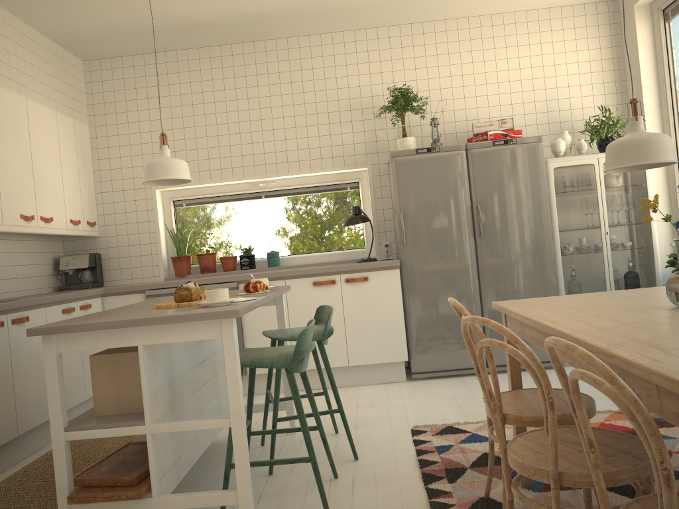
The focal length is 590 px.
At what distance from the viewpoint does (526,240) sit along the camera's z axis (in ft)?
14.5

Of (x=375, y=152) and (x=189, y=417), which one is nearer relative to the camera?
(x=189, y=417)

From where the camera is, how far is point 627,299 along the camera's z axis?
2.15 metres

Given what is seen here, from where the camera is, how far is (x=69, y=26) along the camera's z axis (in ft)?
14.4

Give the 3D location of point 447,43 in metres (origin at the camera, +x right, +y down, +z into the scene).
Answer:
(0.91, -1.74, 4.95)

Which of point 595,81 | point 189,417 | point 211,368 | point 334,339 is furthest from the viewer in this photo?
point 595,81

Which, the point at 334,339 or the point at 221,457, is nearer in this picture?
the point at 221,457

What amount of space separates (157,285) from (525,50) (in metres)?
3.56

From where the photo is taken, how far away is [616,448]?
163 cm

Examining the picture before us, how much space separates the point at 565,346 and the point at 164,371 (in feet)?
5.77

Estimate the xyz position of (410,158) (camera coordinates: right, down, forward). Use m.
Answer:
(0.54, -0.70, 4.45)

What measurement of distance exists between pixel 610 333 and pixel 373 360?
301cm

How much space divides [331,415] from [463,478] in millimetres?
983

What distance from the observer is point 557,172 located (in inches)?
176

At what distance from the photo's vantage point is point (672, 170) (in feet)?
15.0

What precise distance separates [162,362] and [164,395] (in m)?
0.13

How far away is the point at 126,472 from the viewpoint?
2.28 meters

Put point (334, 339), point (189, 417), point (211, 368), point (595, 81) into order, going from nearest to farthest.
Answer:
point (189, 417)
point (211, 368)
point (334, 339)
point (595, 81)

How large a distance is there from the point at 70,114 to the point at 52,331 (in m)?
3.20

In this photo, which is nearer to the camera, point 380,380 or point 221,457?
point 221,457

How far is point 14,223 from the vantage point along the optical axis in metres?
3.87

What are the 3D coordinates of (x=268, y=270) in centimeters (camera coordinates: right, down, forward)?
(-61, 18, 502)

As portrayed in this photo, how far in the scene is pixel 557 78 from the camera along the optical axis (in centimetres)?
491
